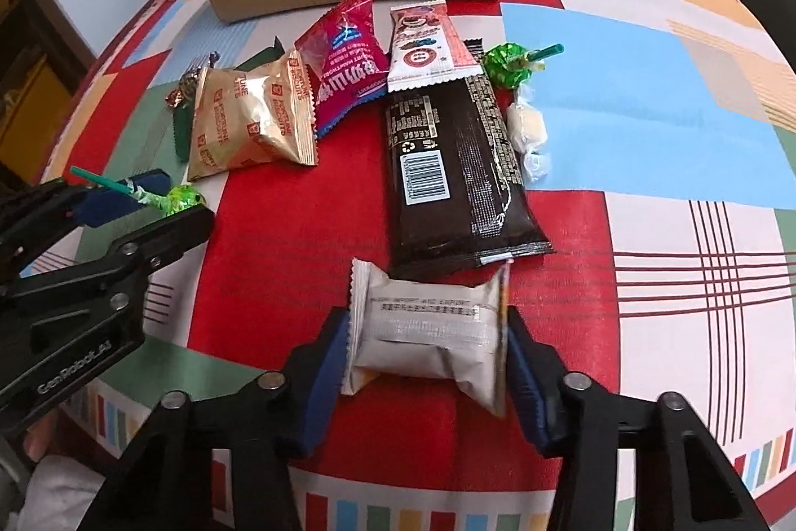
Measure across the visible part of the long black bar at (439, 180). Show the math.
Real size ≈ 5.4 cm
Endpoints: (389, 192), (518, 163)
Size in pixels = sqrt((518 - 389)^2 + (192 - 163)^2) = 132 px
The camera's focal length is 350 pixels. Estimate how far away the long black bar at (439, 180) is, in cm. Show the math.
Distance = focal length * real size / size in pixels = 350 * 5.4 / 132 = 14.3 cm
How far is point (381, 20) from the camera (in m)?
0.211
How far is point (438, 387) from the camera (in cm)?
11.8
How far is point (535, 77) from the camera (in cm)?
17.7
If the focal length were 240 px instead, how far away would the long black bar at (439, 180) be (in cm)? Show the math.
Distance = focal length * real size / size in pixels = 240 * 5.4 / 132 = 9.8 cm
